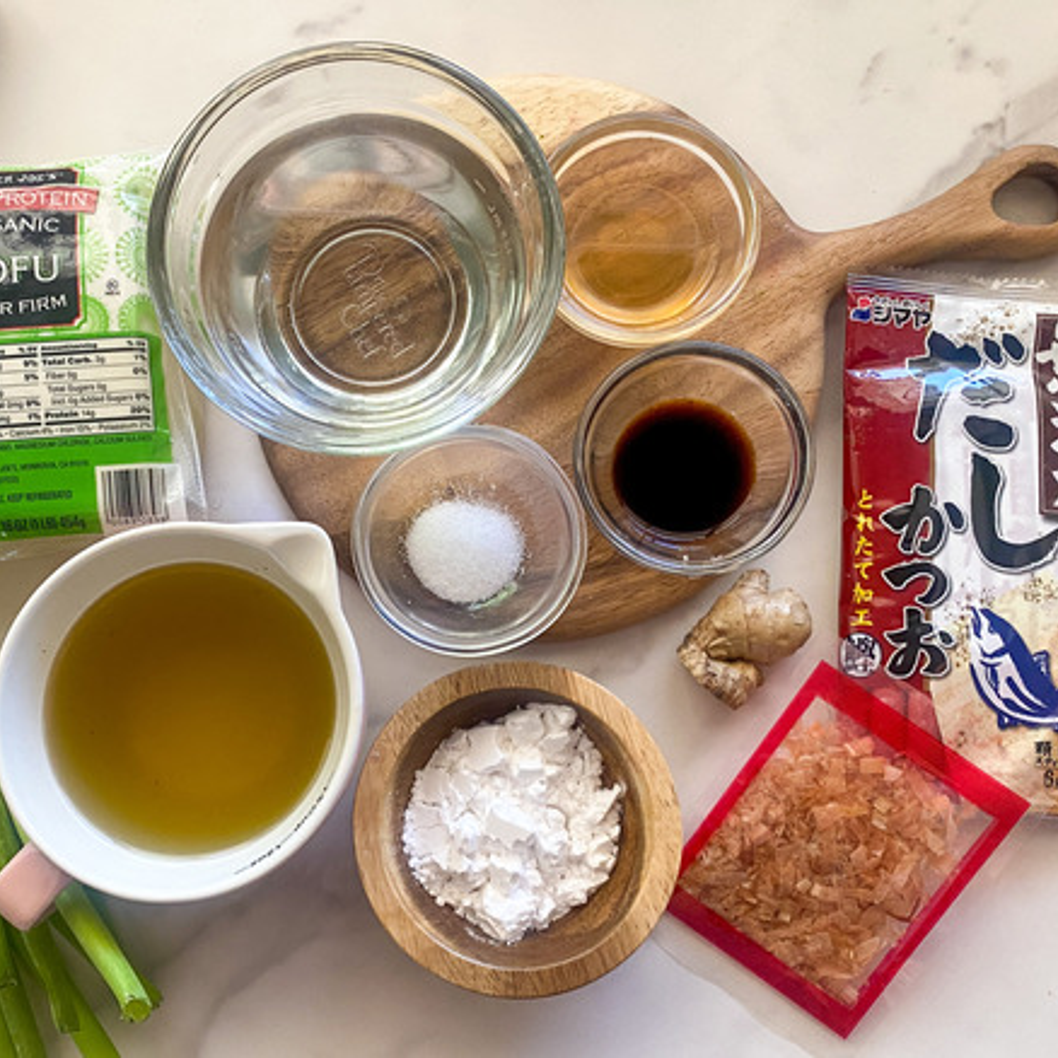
Query: will need to grip the wooden bowl at x=576, y=928, how wide is it
Give it in mm.
Result: 110 mm
Query: Jaw opening for the white mug (mm)?
Result: 117 mm
Query: Could a parallel gripper set to 160 mm close around the glass bowl of brown liquid at x=653, y=228?
Result: yes
